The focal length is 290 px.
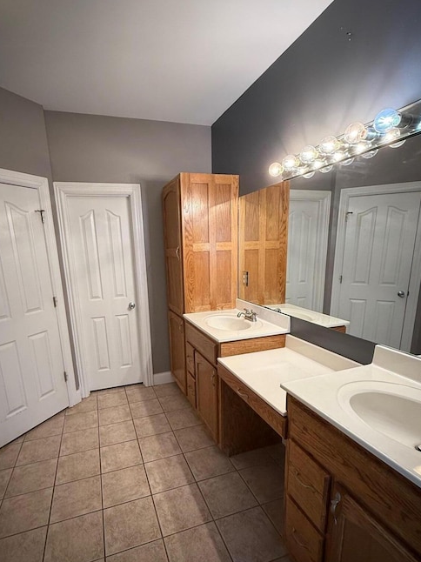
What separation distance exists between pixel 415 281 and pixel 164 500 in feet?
5.57

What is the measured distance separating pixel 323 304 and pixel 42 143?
2.46 metres

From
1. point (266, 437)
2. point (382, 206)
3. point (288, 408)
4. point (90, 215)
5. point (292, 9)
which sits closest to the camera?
point (288, 408)

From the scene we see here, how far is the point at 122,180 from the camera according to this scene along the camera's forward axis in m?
2.73

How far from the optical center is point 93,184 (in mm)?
2615

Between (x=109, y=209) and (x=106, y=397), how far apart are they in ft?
5.98

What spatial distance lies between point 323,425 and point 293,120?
5.75 feet

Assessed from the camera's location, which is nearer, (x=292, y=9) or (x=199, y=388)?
(x=292, y=9)

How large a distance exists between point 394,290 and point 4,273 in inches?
95.1

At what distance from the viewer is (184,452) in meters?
1.92

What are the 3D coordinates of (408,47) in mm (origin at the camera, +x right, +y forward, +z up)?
(759, 1302, 889)

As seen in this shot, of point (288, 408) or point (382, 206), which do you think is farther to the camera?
point (382, 206)

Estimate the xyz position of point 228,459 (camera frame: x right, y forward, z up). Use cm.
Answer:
(12, 185, -123)

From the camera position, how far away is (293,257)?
1949 mm

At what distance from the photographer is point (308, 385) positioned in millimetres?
1138

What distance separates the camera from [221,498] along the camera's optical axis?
154 cm

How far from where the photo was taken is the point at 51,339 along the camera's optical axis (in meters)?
2.39

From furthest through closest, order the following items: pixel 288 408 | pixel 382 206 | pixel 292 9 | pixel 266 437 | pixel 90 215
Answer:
pixel 90 215 → pixel 266 437 → pixel 292 9 → pixel 382 206 → pixel 288 408

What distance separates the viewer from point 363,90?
1483 millimetres

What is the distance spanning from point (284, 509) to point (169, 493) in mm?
708

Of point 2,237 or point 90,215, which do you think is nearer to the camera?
point 2,237

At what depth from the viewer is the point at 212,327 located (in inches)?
84.0

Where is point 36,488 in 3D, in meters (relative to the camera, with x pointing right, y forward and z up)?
(-1.09, 1.59, -1.30)
